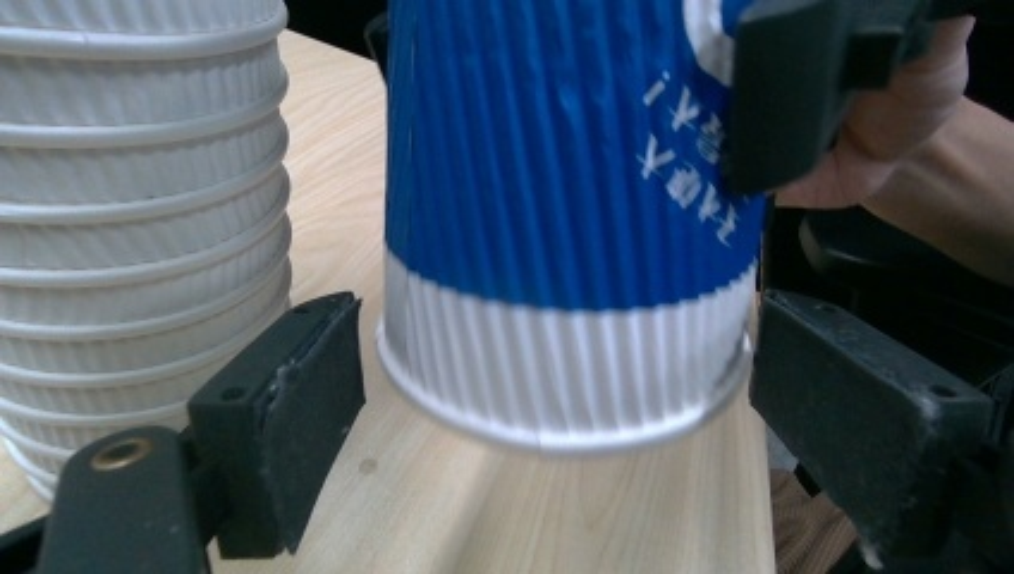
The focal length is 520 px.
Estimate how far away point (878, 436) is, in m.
0.067
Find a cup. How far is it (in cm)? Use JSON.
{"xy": [572, 237], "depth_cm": 7.0}
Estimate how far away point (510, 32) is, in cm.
6.2
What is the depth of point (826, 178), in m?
0.189
